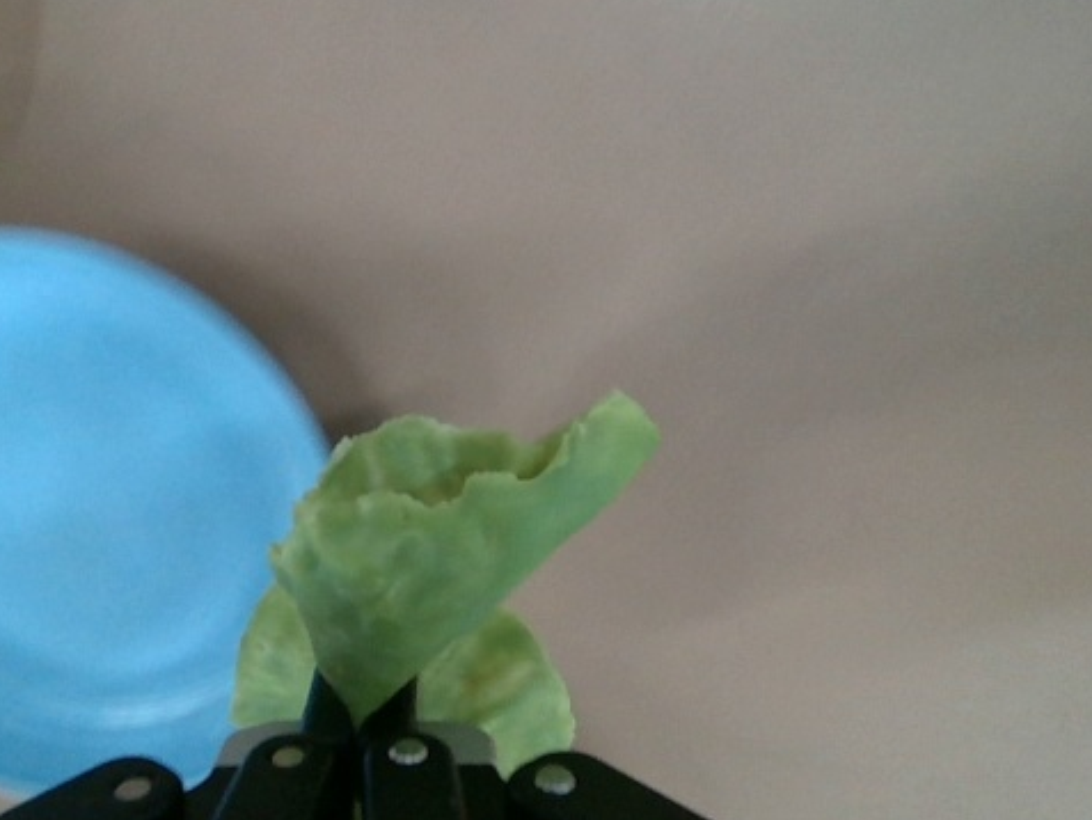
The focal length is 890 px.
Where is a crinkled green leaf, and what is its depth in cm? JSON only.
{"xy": [426, 521], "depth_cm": 14.1}
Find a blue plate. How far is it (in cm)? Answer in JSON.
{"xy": [24, 466], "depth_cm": 28.6}
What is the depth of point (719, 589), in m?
0.289
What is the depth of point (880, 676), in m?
0.293
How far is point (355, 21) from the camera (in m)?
0.245
